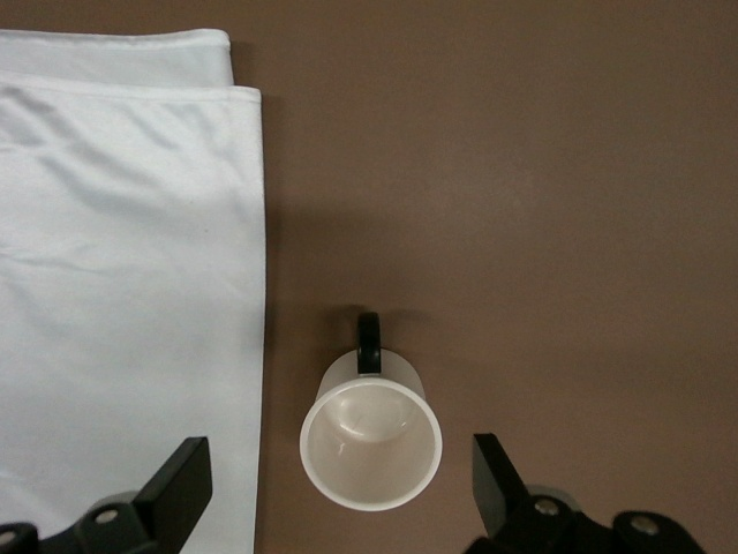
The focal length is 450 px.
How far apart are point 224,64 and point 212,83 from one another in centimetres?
1.7

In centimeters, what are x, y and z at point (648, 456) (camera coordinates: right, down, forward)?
(24.1, 15.4, 38.4)

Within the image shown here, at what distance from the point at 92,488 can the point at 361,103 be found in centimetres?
40.3

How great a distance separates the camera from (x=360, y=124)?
343 mm

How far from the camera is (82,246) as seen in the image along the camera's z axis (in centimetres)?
35.8

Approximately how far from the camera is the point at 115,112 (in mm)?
340

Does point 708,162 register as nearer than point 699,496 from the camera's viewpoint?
Yes

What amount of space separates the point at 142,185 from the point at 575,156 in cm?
34.0

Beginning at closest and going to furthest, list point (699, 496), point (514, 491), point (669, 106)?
point (514, 491) < point (669, 106) < point (699, 496)

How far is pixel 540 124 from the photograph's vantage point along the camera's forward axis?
1.122 ft

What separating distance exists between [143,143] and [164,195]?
0.138ft

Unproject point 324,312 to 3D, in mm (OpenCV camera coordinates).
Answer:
(-39, 27, 367)

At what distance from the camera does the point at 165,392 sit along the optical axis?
0.38 meters

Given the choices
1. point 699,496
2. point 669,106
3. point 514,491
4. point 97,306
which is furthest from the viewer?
point 699,496

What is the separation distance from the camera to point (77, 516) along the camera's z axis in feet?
1.30

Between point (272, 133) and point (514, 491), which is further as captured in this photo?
point (272, 133)

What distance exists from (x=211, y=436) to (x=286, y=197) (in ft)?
0.70

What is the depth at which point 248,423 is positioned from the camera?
0.38 metres

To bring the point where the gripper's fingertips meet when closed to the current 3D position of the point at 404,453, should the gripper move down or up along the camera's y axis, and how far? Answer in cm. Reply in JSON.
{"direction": "down", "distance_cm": 7.7}

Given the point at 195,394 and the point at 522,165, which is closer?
the point at 522,165

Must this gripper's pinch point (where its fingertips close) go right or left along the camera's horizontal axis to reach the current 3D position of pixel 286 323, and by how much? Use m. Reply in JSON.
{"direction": "left", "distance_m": 0.059}

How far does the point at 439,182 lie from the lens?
1.147 feet

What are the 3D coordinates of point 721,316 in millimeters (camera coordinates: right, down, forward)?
(288, 31, 364)

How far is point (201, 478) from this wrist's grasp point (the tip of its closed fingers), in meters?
0.05

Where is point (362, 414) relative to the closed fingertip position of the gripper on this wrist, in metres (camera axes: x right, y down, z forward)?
(0.003, 0.056, 0.215)

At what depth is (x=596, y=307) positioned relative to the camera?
364mm

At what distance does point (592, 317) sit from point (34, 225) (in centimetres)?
45.9
